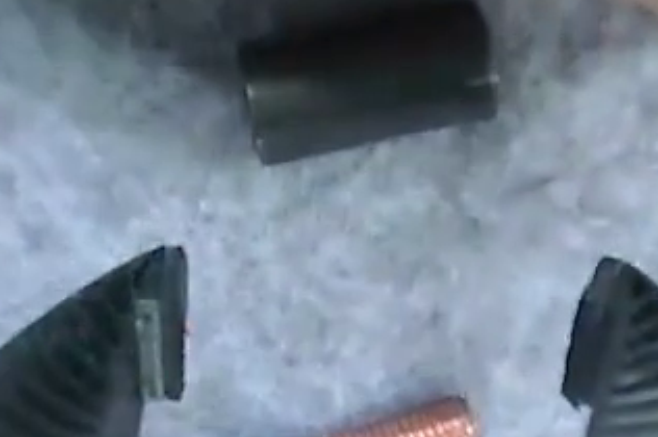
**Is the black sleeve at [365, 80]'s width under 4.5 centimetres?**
yes

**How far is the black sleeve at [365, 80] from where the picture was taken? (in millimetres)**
131

